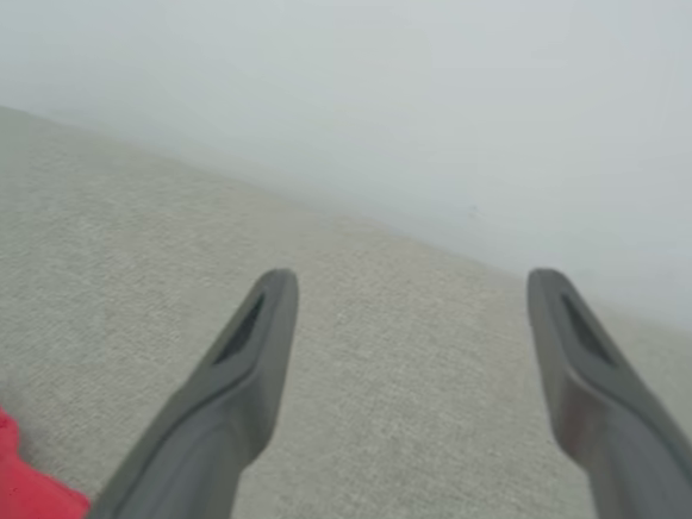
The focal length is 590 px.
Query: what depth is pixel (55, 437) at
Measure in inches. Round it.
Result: 11 inches
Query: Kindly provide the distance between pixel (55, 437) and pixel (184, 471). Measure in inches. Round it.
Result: 9 inches
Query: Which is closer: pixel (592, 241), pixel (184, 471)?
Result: pixel (184, 471)
